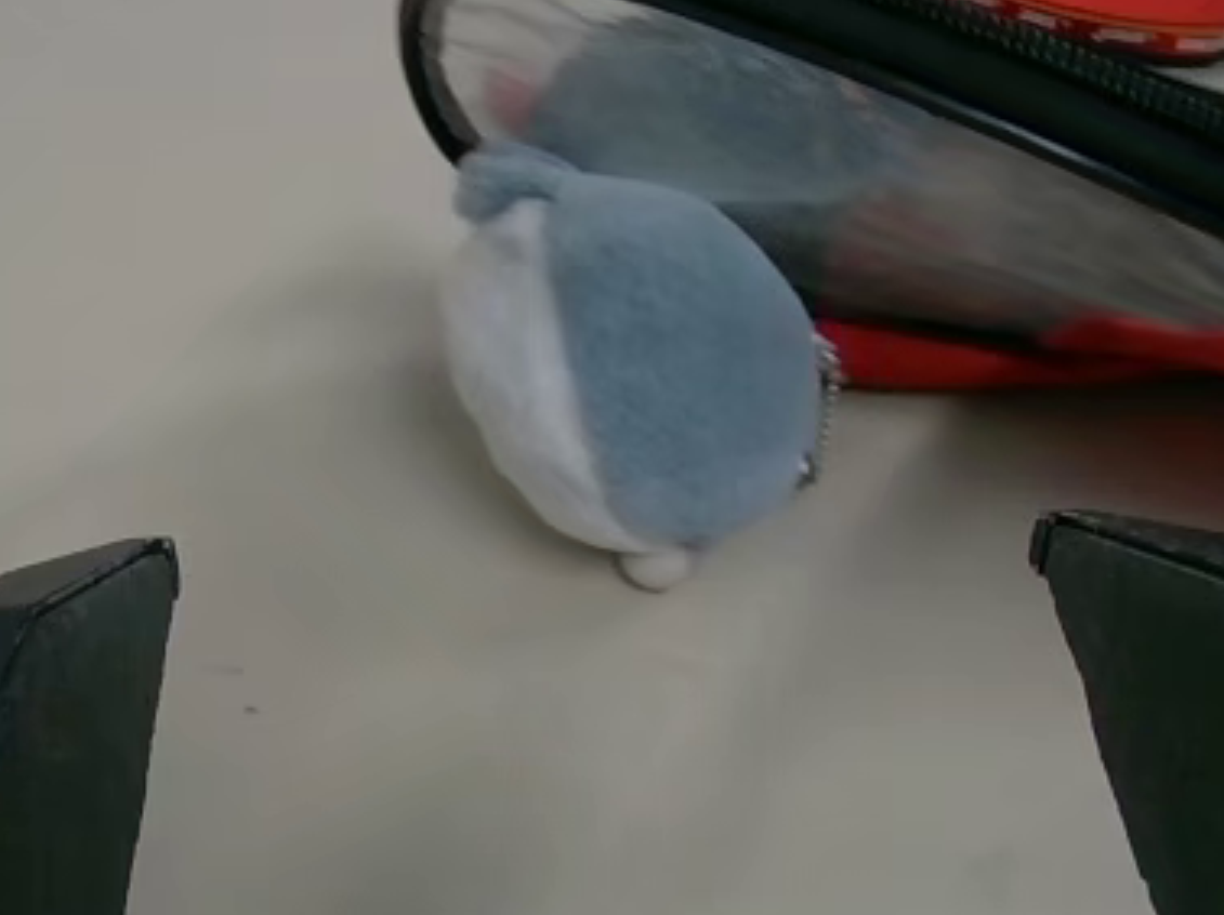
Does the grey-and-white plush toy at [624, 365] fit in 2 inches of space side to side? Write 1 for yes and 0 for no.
0
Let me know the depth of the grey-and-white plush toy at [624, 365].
Looks like 8 inches.
